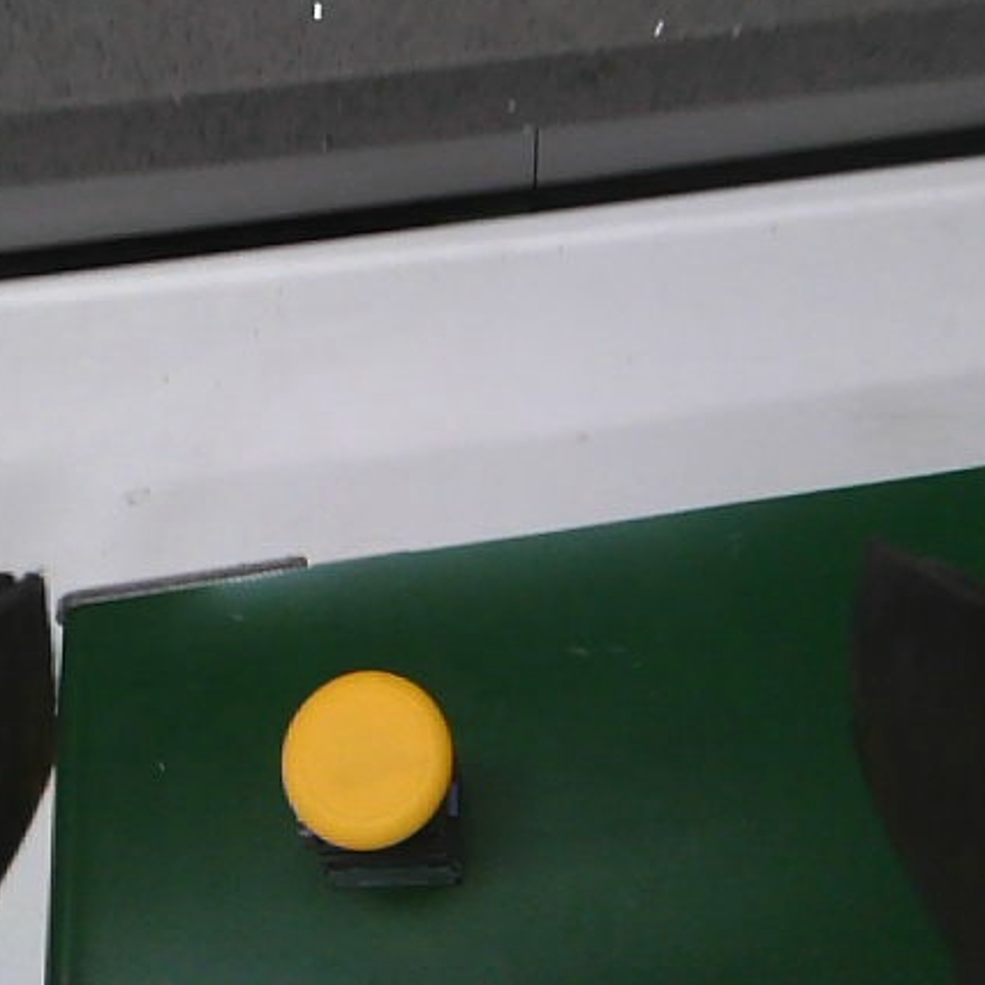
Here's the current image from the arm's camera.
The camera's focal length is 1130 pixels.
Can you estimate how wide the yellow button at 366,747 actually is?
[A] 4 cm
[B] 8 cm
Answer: [A]
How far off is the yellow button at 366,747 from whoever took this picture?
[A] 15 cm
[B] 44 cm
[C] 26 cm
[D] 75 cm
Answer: [C]
